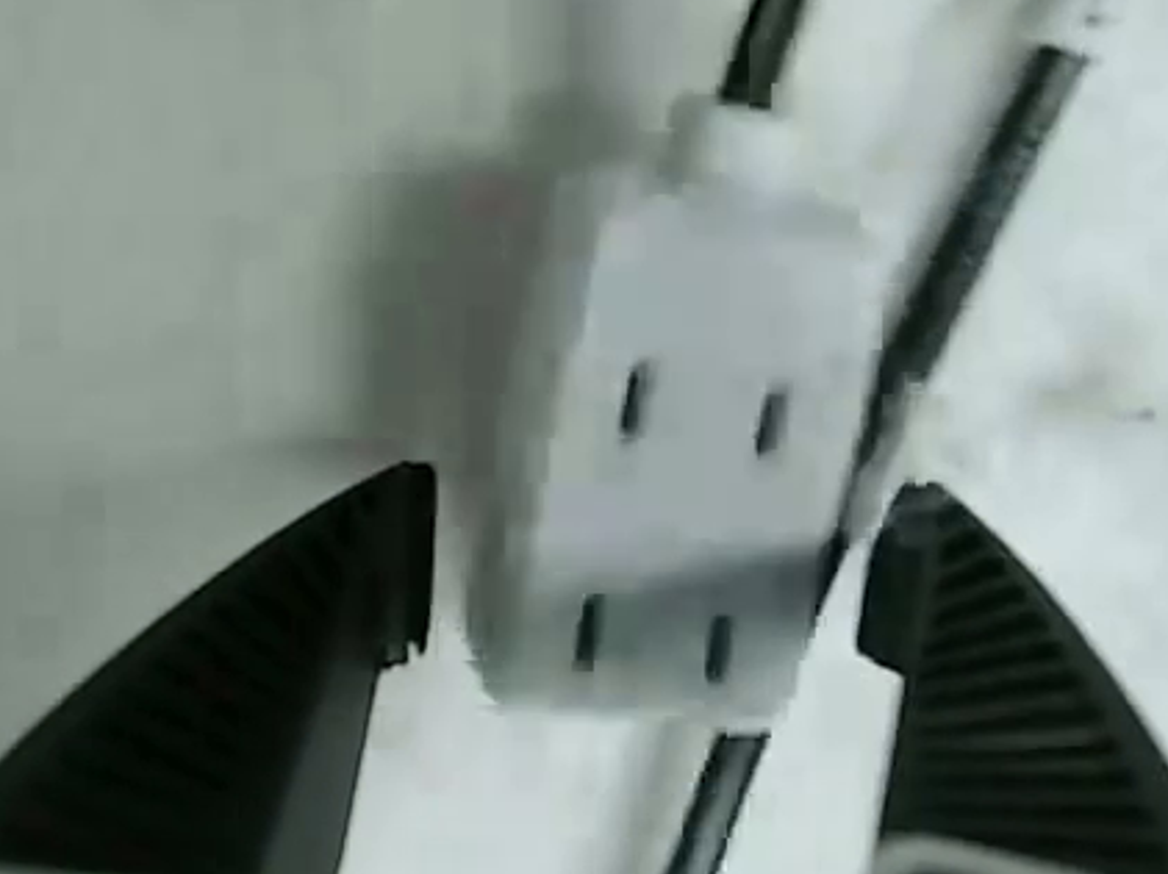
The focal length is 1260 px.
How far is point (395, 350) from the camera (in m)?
0.131
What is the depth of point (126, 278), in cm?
12.9
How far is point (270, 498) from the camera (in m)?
0.132
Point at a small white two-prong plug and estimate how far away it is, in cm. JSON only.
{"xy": [700, 348], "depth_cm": 11.6}
